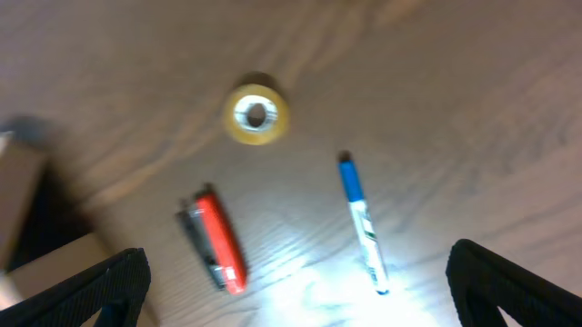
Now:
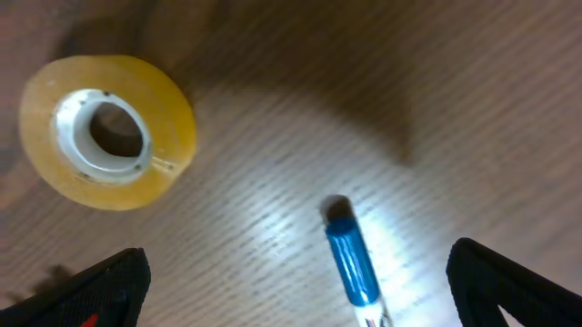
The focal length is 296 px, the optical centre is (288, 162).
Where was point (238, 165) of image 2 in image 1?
[301, 134]
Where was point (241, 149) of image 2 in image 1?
[303, 126]
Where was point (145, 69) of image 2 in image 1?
[272, 90]
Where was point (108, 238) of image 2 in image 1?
[235, 168]
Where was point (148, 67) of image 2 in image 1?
[272, 90]
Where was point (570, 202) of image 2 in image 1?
[451, 158]
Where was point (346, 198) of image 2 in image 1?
[348, 152]
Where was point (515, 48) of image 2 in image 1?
[415, 89]
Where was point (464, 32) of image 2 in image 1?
[394, 83]
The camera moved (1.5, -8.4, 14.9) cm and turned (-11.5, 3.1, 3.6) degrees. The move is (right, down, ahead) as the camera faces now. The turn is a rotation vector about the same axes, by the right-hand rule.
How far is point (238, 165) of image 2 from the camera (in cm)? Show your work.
In image 1: (301, 134)
Lens distortion: small
With the camera's turn undone = (301, 134) rotated by (11.5, -3.1, -3.6) degrees = (281, 72)
Shift in y = 72 − 165 = -93 px
Pixels from centre = 72 − 162 = -90 px
Depth = (focal length × move down − pixels from centre × move ahead) / shift = (296 × (-8.4) − (-90) × 14.9) / (-93) = (-2486.4 − (-1341)) / (-93) = -1145.4 / (-93) = 12.3 cm
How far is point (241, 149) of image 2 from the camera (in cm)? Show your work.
In image 1: (303, 126)
Lens distortion: small
With the camera's turn undone = (303, 126) rotated by (11.5, -3.1, -3.6) degrees = (283, 63)
Shift in y = 63 − 149 = -86 px
Pixels from centre = 63 − 162 = -99 px
Depth = (focal length × move down − pixels from centre × move ahead) / shift = (296 × (-8.4) − (-99) × 14.9) / (-86) = (-2486.4 − (-1475.1)) / (-86) = -1011.3 / (-86) = 11.8 cm
